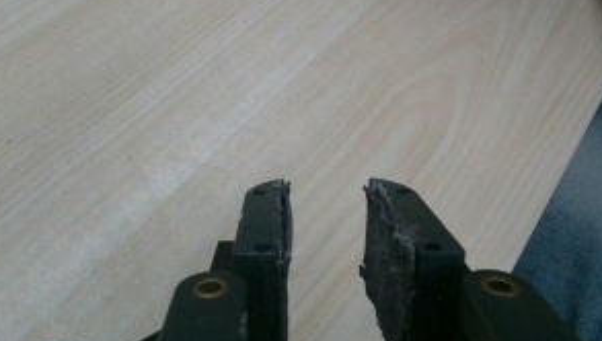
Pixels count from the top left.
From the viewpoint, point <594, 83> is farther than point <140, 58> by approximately 2.1 in.
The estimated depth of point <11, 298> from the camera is 4.8 in.
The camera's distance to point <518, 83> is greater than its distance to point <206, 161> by 2.1 in.
